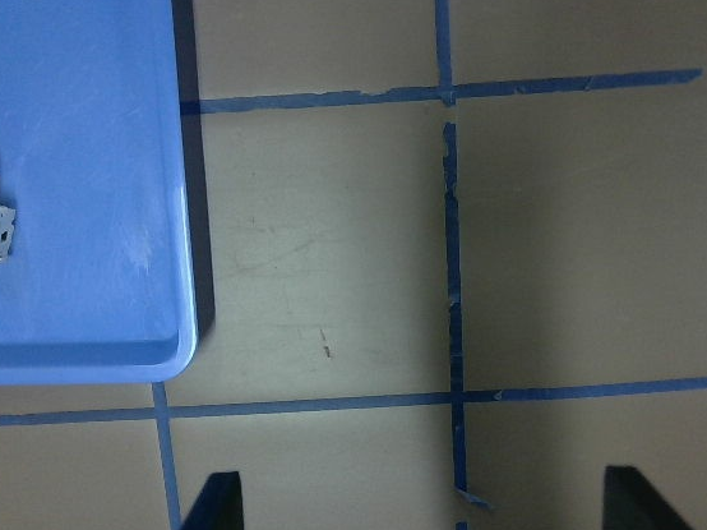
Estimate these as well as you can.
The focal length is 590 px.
Input: depth of the spot at (5, 189)
(in m) Tell me briefly.
Output: Around 0.458 m.
Input: How far is it from the spot at (286, 459) over to the spot at (688, 55) in m? Tell me briefly.
Output: About 0.437 m.
Input: Out of the spot at (688, 55) and the spot at (5, 441), which one is the farther away? Tell me briefly.
Output: I'd go with the spot at (5, 441).
Input: Using depth, how far is the spot at (364, 107) from the spot at (5, 189) in m? Tell me briefly.
Output: Approximately 0.279 m.
Input: From where this photo was taken, how far away is the spot at (286, 459) in m? Tell me briefly.
Output: Somewhere near 0.491 m.
Input: What distance separates the spot at (61, 336) from the camera in m? Tell me briefly.
Output: 0.477 m or so.
Input: how far between the spot at (61, 336) and the spot at (88, 227)
(in m) Tell me briefly.
Output: Roughly 0.092 m.
Input: Report the depth value at the spot at (88, 227). (in m) Tell me briefly.
Output: I'd say 0.461 m.
